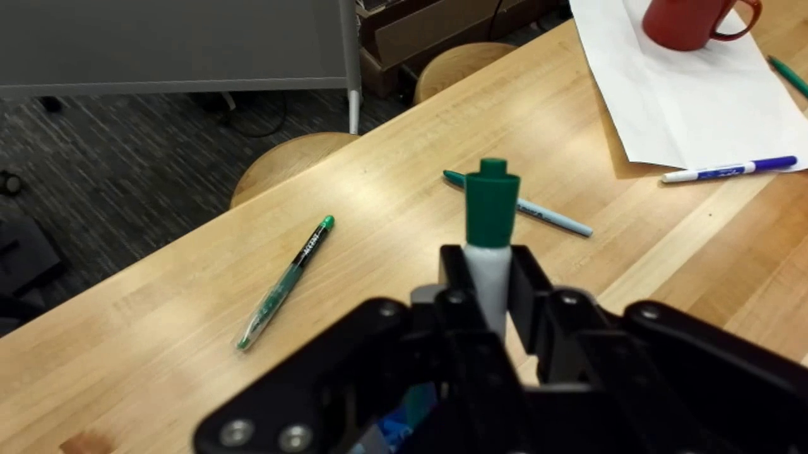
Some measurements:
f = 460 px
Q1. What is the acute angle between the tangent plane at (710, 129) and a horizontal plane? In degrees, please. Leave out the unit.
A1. 1

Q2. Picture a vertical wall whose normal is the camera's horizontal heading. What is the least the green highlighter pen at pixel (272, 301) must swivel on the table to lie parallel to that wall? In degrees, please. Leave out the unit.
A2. 63

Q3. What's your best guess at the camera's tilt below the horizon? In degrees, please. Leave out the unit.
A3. 60

